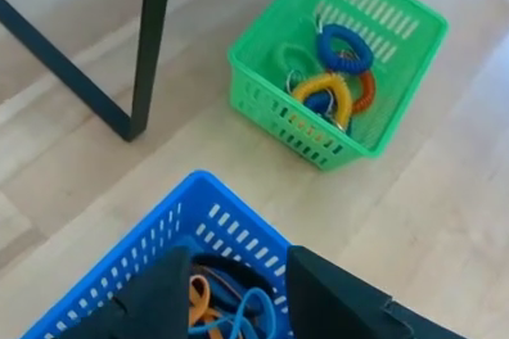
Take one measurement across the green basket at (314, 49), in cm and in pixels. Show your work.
Actual size ≈ 11.3 cm
Edge pixels: (261, 15), (406, 108)
Size in pixels = √((406 − 261)² + (108 − 15)²) = 172 px
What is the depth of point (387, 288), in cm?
28.0
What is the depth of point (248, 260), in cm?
24.0
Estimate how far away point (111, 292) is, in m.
0.226
